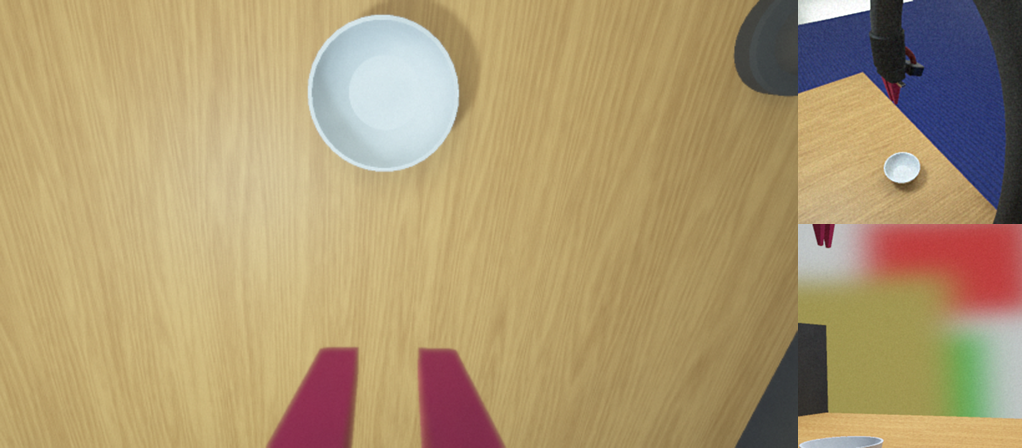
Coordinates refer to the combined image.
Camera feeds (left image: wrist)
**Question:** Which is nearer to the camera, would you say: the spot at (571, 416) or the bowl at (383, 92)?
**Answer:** The bowl at (383, 92) is nearer the lens.

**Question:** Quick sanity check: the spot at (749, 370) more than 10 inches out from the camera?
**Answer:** Yes

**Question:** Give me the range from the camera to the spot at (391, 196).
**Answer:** 0.406 meters.

